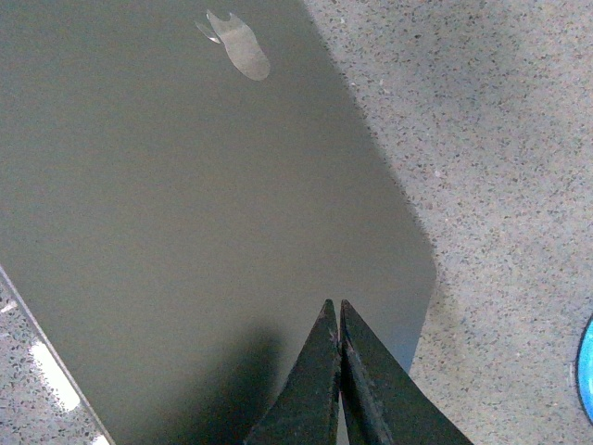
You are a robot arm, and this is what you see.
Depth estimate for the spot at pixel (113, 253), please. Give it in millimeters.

80 millimetres

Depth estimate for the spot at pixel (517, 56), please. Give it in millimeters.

265 millimetres

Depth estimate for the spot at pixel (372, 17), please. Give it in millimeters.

248 millimetres

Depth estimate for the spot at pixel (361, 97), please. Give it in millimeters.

248 millimetres

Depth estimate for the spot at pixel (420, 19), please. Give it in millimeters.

253 millimetres

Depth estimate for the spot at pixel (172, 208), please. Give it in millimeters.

92 millimetres

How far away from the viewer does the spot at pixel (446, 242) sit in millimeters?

258 millimetres

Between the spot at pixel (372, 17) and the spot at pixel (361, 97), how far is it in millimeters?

56 millimetres

